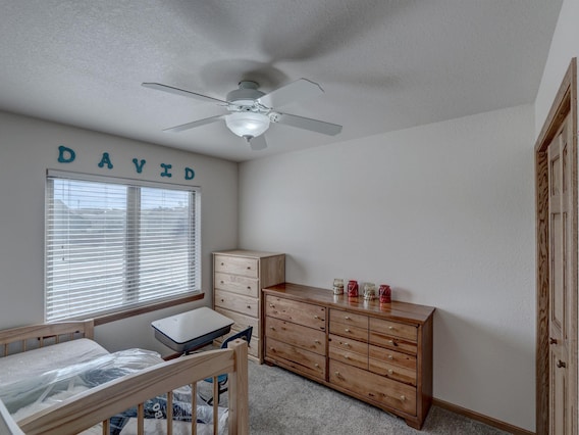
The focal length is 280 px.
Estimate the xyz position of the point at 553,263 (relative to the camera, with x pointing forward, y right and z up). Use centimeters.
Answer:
(184, 168, -30)

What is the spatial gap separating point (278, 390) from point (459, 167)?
260cm

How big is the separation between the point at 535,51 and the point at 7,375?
3703 millimetres

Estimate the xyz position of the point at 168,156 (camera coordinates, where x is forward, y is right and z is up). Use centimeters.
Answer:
(331, -142, 71)

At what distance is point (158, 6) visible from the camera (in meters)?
1.16

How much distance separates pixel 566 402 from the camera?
142cm

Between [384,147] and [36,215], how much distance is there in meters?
3.18

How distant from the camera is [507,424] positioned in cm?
220

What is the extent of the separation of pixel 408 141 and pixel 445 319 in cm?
161

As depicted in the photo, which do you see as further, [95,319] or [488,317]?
[95,319]

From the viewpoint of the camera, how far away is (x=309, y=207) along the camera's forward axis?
133 inches

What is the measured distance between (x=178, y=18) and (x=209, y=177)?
102 inches

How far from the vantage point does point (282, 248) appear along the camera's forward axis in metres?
3.60

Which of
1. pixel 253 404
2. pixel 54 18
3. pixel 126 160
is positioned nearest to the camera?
pixel 54 18

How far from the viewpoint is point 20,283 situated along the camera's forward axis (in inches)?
90.0

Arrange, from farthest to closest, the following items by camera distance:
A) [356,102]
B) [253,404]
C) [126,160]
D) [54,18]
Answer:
[126,160]
[253,404]
[356,102]
[54,18]

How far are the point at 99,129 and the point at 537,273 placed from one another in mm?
3808

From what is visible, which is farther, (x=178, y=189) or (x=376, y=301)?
(x=178, y=189)

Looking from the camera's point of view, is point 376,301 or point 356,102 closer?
point 356,102

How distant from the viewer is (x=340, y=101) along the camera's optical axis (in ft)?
6.88

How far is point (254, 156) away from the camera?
378cm

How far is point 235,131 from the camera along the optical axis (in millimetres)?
1795

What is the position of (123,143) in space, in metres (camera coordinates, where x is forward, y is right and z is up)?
(2.94, -1.73, 0.77)
